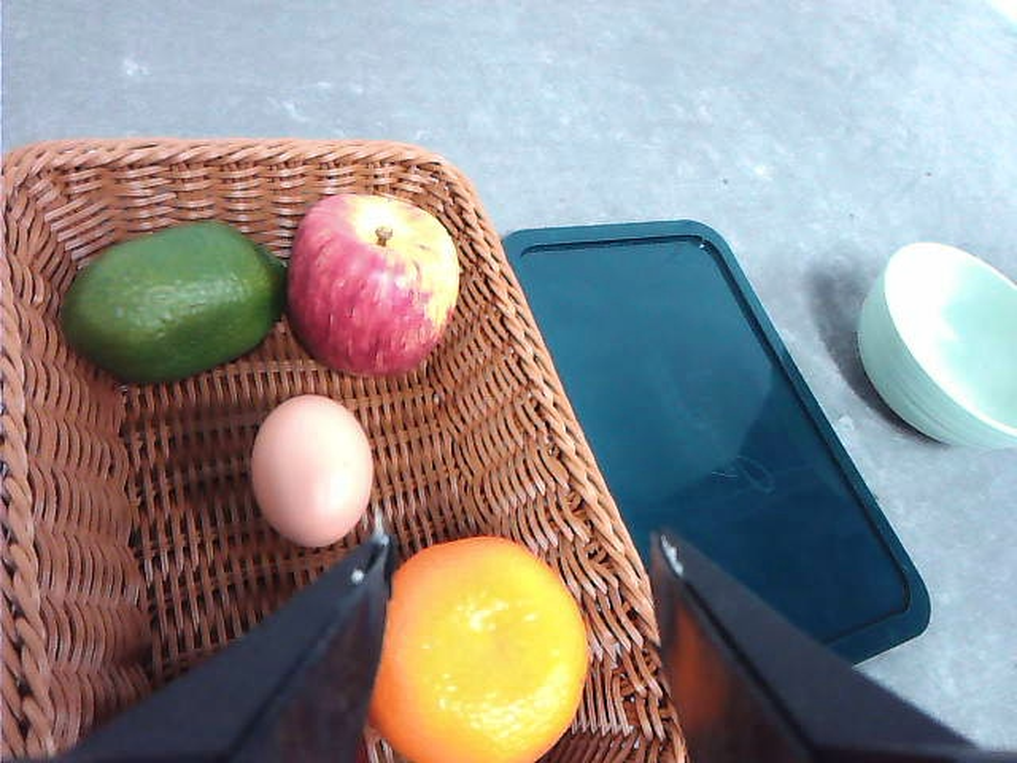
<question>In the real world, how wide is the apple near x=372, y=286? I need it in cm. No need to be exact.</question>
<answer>7</answer>
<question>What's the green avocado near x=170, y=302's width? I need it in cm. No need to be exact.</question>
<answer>5</answer>
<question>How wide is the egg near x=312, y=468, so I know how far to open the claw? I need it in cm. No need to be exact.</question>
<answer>4</answer>
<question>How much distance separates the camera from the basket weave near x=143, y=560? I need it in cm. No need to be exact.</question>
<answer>26</answer>
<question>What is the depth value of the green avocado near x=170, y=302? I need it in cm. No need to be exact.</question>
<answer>27</answer>
